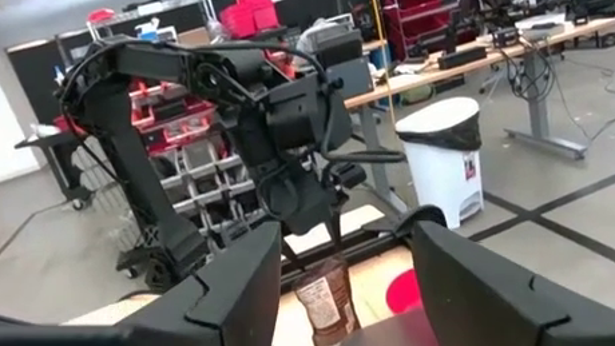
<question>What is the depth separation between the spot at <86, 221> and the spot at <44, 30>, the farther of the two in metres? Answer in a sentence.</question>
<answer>The camera's distance to the spot at <44, 30> is greater than its distance to the spot at <86, 221> by 1.04 meters.</answer>
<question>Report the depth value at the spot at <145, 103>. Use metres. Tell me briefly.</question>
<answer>The spot at <145, 103> sits 2.20 meters from the camera.</answer>
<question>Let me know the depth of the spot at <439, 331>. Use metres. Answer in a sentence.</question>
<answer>The distance from the camera to the spot at <439, 331> is 0.09 meters.</answer>
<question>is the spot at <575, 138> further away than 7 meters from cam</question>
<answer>no</answer>
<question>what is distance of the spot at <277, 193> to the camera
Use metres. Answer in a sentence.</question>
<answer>The picture puts the spot at <277, 193> at a depth of 0.46 meters.</answer>
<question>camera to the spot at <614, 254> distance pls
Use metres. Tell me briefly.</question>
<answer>The spot at <614, 254> is at a depth of 1.82 meters.</answer>
